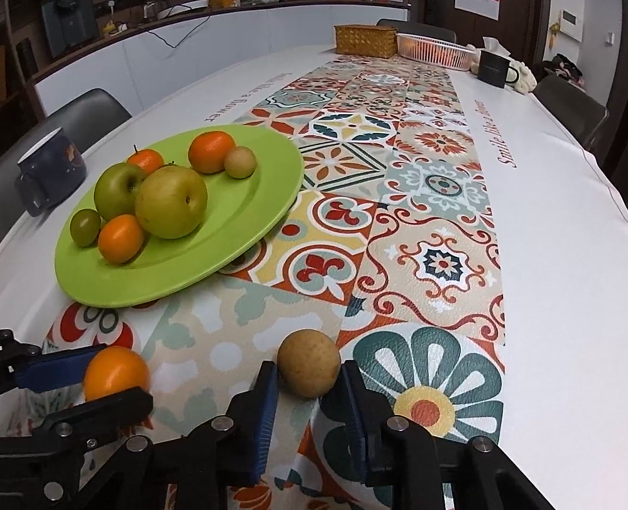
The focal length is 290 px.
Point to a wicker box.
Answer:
(366,40)

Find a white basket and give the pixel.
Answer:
[436,49]

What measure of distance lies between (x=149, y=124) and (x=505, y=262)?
1.685 feet

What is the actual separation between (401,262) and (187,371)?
5.26 inches

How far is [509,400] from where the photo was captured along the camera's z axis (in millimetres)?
107

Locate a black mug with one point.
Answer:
[495,68]

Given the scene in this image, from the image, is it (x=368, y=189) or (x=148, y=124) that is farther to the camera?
(x=148, y=124)

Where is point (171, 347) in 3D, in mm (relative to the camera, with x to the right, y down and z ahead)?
(-76, 48, 135)

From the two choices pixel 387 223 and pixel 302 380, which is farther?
pixel 387 223

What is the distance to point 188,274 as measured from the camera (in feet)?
0.46

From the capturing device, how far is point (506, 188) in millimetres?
226

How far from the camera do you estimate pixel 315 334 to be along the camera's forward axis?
4.55 inches

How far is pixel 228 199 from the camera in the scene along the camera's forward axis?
0.678ft

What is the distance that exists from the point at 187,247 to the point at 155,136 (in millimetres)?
275

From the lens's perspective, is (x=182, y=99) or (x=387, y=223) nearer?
(x=387, y=223)

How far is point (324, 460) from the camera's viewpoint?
0.10 meters

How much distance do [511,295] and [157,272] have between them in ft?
0.70

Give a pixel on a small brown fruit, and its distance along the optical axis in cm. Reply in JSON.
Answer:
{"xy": [310, 363], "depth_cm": 10.6}

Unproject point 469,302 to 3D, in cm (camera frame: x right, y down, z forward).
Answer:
(8.9, 2.5, 14.7)

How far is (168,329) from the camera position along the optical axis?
0.467 feet

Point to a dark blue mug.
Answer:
[53, 168]

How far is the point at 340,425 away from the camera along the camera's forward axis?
10.8 cm
